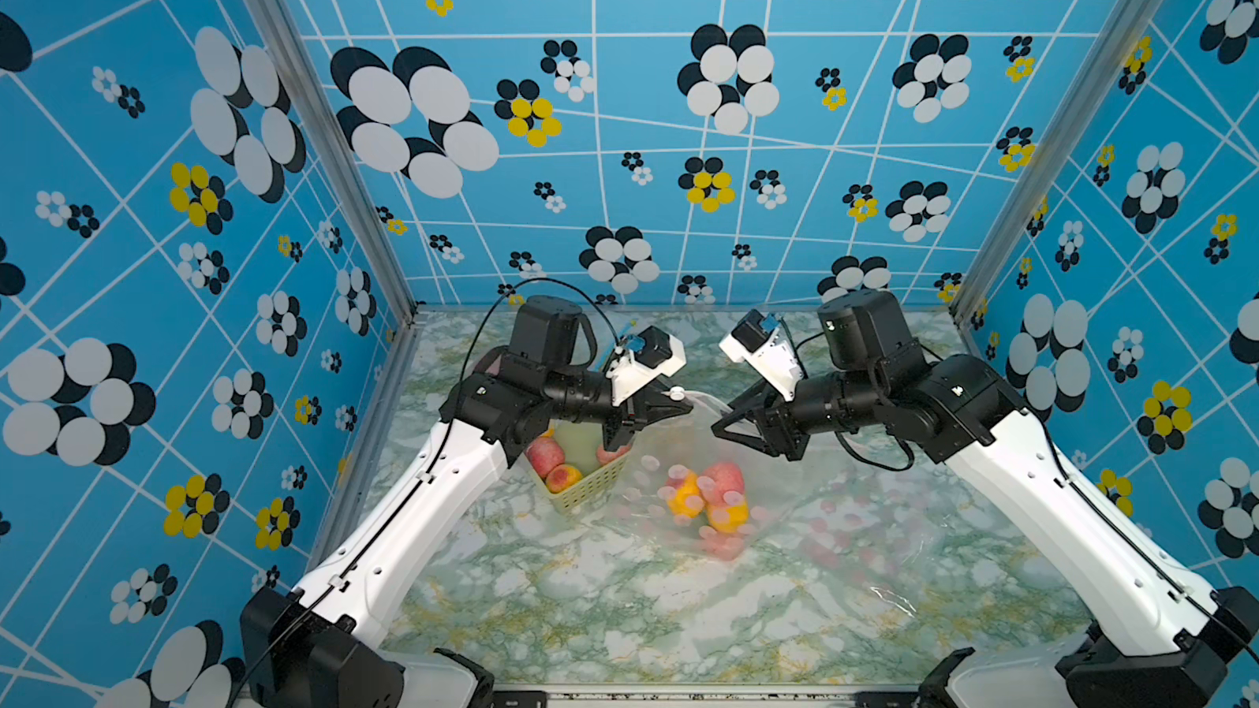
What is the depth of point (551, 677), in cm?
79.0
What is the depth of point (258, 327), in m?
0.817
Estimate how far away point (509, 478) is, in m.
0.978
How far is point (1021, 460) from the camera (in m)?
0.441
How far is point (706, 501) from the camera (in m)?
0.798
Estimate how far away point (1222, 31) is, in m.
0.698
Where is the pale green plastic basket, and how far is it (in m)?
(581, 443), 1.002 m
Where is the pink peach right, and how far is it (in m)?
(725, 476), 0.779 m
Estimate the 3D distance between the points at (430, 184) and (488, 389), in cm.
65.6
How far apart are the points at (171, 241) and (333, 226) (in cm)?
35.5
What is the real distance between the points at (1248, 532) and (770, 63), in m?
0.855
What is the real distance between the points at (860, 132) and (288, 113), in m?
0.904
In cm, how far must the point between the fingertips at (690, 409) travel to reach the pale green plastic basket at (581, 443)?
37.3
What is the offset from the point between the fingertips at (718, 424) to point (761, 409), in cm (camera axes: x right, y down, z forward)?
3.4, -2.4, -8.2
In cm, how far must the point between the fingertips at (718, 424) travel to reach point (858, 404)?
16.9
